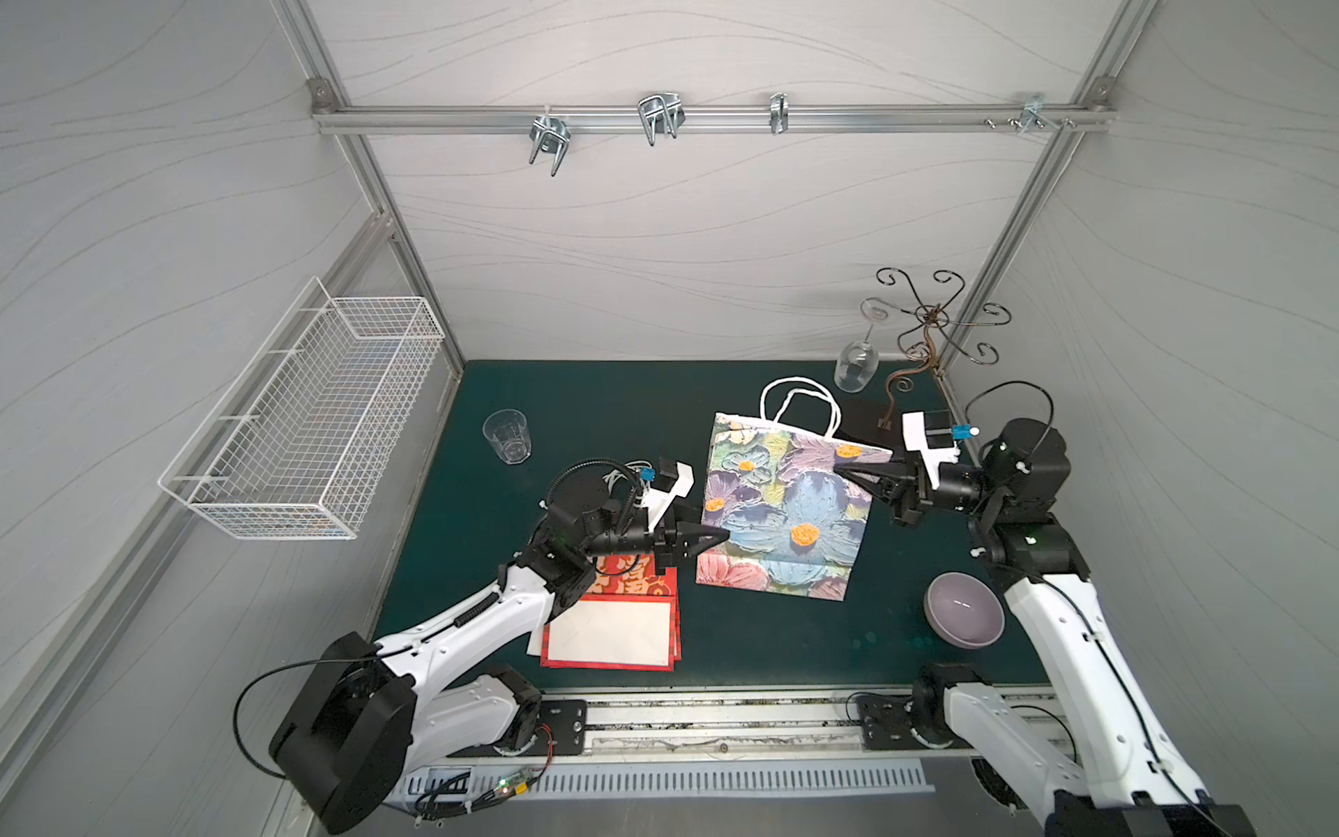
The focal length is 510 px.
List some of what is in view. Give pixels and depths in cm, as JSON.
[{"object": "wine glass", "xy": [857, 363], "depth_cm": 95.4}, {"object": "pink bowl", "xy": [961, 609], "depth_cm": 84.6}]
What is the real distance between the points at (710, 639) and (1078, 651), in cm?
51.7
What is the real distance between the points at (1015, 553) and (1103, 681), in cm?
11.9
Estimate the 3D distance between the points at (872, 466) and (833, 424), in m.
0.078
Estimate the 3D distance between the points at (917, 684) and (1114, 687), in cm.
29.4
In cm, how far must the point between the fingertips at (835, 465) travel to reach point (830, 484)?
3.0
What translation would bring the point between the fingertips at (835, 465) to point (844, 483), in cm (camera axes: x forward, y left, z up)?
1.3, -1.6, -2.3
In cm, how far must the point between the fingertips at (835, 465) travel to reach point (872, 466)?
4.5
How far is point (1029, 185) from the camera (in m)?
0.929
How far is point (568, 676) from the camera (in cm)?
81.5
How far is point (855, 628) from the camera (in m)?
0.843
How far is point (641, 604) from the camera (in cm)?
82.5
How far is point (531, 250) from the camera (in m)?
1.033
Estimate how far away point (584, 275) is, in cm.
108.1
